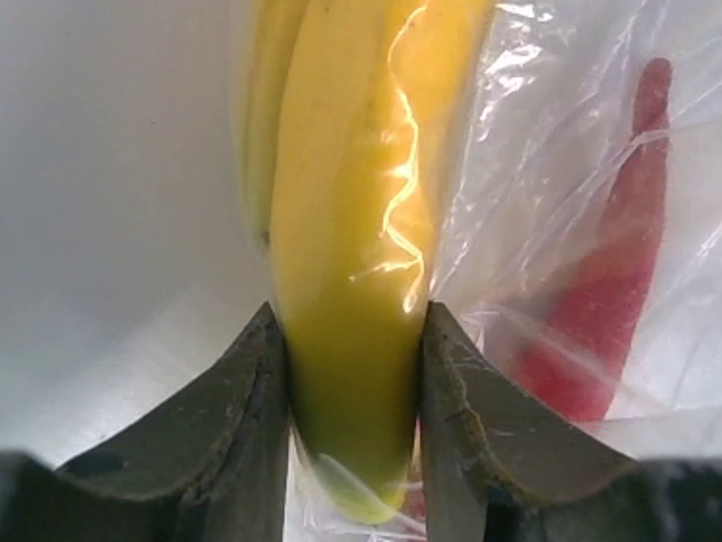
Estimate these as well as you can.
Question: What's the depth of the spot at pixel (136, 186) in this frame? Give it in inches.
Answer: 5.9

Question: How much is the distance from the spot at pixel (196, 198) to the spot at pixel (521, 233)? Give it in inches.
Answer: 3.6

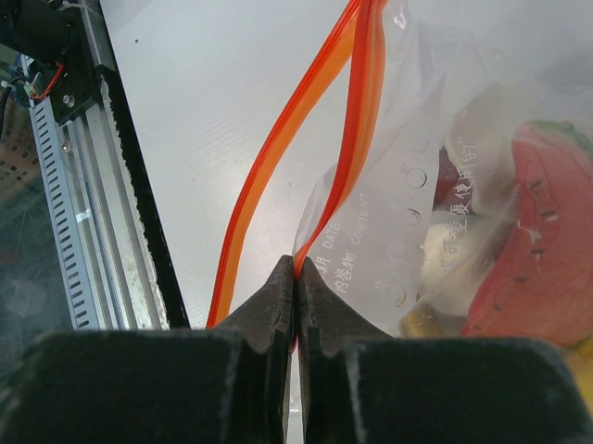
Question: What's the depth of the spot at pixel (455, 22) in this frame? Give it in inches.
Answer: 10.5

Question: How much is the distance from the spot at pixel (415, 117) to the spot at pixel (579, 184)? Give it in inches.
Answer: 4.4

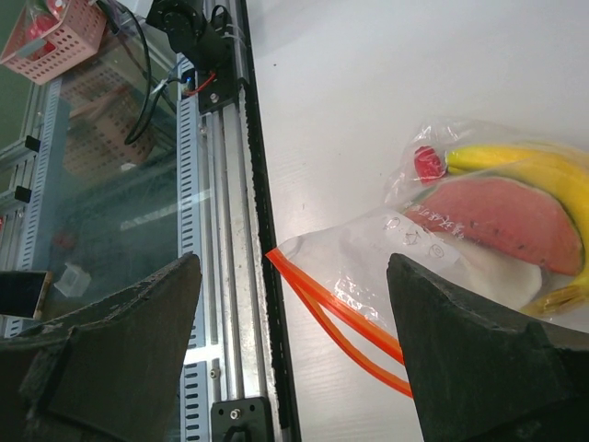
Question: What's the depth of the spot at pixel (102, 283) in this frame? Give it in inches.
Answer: 21.7

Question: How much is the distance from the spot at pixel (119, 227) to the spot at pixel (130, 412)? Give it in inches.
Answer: 21.6

